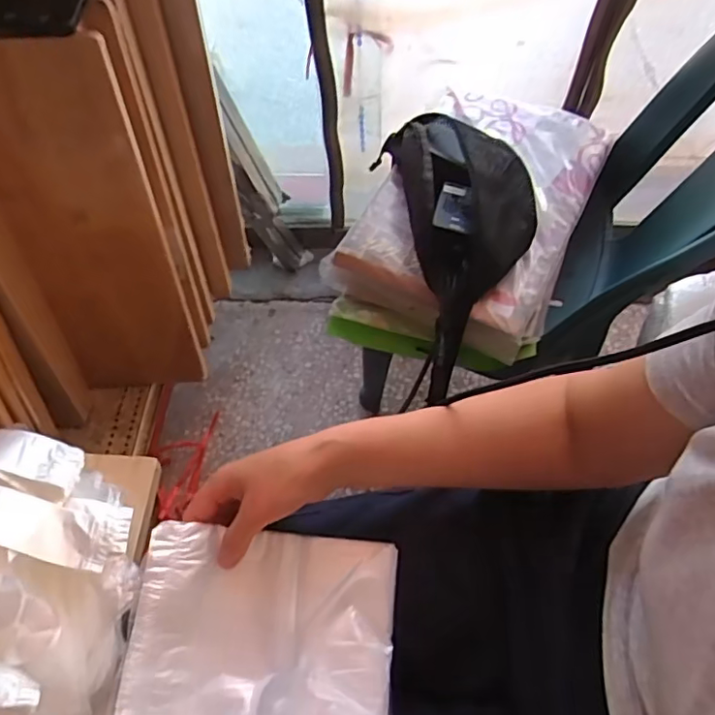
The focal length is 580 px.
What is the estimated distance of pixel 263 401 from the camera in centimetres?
104.7

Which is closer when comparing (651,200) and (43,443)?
(43,443)

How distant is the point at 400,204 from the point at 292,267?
463mm

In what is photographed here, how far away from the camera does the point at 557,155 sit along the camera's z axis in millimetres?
736

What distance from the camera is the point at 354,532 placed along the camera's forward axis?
494 mm

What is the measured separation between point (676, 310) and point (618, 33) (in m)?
0.377

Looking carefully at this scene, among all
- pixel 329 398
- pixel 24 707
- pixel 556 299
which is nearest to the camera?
pixel 24 707

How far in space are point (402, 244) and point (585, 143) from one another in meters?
0.281

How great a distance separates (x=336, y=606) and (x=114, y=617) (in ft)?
0.618

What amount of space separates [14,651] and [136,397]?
0.463 m

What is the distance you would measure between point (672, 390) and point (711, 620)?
0.123 m

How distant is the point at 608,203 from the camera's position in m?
0.791

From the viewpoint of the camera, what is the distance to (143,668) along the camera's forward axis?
412mm

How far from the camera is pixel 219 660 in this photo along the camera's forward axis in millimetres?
436

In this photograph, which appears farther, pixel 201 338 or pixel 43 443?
pixel 201 338

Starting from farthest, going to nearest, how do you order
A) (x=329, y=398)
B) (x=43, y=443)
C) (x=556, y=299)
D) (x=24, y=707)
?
(x=329, y=398), (x=556, y=299), (x=43, y=443), (x=24, y=707)

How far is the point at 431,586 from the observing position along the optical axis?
0.476 metres

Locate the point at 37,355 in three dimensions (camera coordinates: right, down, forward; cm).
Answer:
(-41.7, -0.3, 75.2)

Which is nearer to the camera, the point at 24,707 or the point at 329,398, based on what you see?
the point at 24,707

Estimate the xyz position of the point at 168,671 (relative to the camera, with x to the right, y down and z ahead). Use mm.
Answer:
(-137, 228, 419)

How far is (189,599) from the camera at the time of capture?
0.443 metres

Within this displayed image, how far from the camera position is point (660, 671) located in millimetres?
308

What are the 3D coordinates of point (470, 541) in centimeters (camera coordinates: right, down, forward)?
(9.4, 15.3, 48.2)
